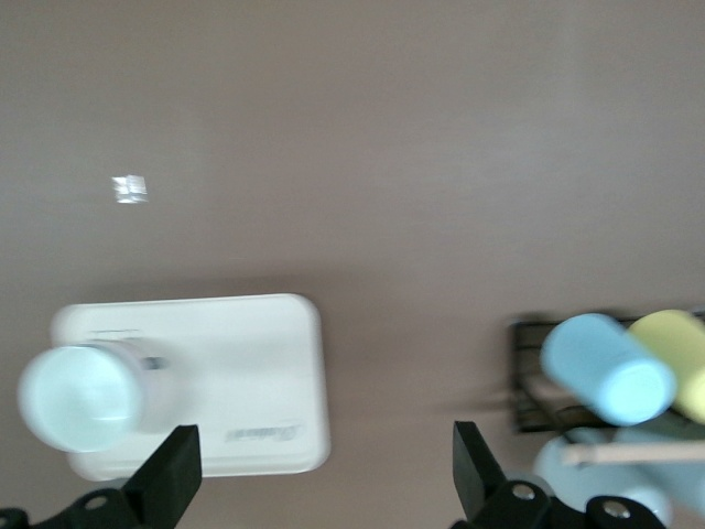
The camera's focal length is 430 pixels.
[request] To pick up the light blue cup located at (590, 357), how wide is it across? Roughly is fine. Tell me briefly.
[reply] 69 millimetres
[request] Along the viewing direction, how far away is the light blue cup located at (590, 357)? Roughly is fine. Tell me briefly.
[reply] 361 millimetres or so.
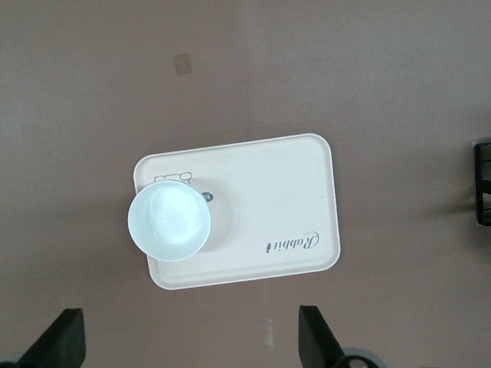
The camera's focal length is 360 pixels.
[request] To pick up the cup located at (168, 214), how wide is it across? Roughly is fine. Tell me briefly.
[reply] 118 millimetres
[request] Along the viewing direction, how far away is the tray located at (267, 189)? Roughly is fine. Tell me briefly.
[reply] 570 millimetres or so.
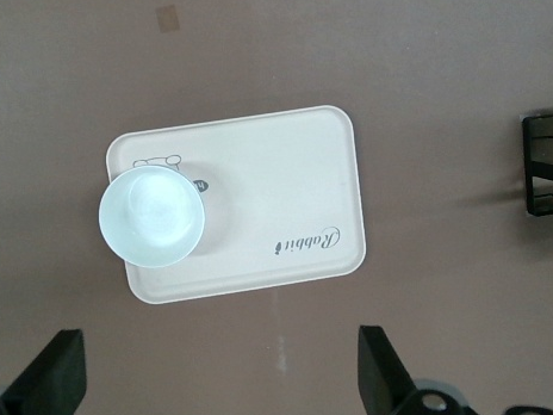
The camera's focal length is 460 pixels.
[request] Along the viewing direction, how far away is the light blue cup located at (151, 206)? Roughly is fine. Tell me briefly.
[reply] 566 millimetres or so.
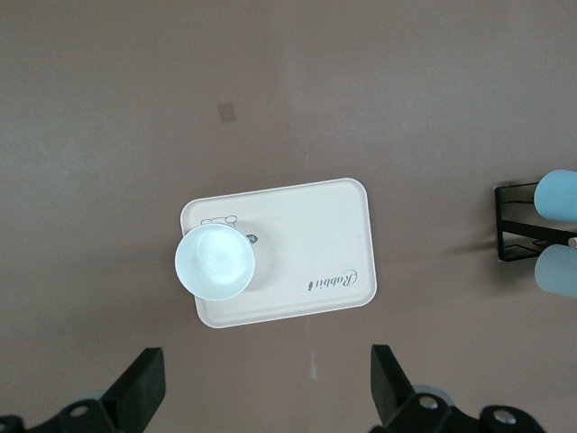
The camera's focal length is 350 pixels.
[request] Along the viewing direction, how far away is the light blue cup located at (215, 254)? Roughly is fine. Tell me briefly.
[reply] 566 millimetres or so.
